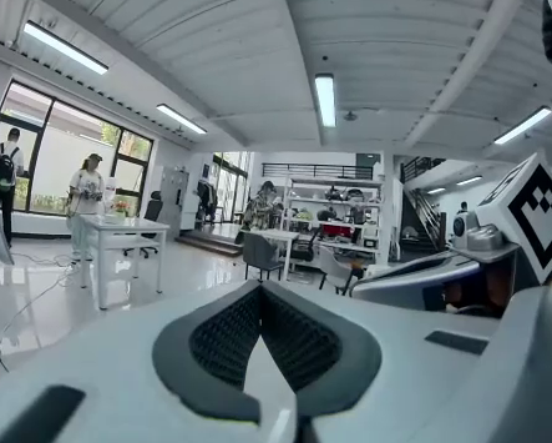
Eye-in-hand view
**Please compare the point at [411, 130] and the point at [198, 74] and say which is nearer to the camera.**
the point at [198, 74]

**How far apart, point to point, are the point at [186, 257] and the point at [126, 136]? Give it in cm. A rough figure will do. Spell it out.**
three hundred twenty-four centimetres

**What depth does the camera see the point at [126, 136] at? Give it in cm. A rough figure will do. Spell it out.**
three hundred thirty-nine centimetres

